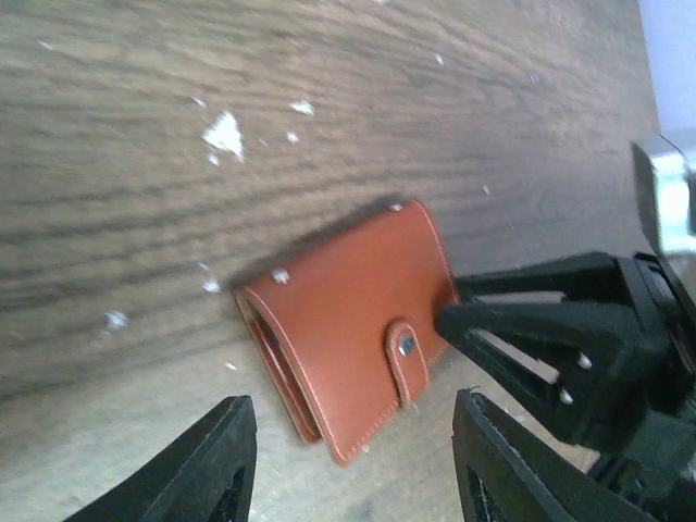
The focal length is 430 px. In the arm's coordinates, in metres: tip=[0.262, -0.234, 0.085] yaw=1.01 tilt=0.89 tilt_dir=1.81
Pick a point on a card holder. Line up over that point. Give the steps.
Card holder: pixel (339, 320)
Going straight down, the gripper lands at: (218, 388)
Error right in the picture ~ 0.040 m
Error up in the picture ~ 0.024 m
Picture right, in the arm's axes = (cos(yaw), sin(yaw)) = (cos(1.01), sin(1.01)) = (0.532, 0.847)
Picture up, in the arm's axes = (-sin(yaw), cos(yaw)) = (-0.847, 0.532)
Move = error right * picture right + error up * picture up = 0.040 * (0.532, 0.847) + 0.024 * (-0.847, 0.532) = (0.001, 0.047) m
Goal = tip + move = (0.262, -0.234) + (0.001, 0.047) = (0.263, -0.187) m
Length of the move = sqrt(0.001**2 + 0.047**2) = 0.047 m
Lined up to begin with (within 0.02 m)? 0.047 >= 0.02, so no
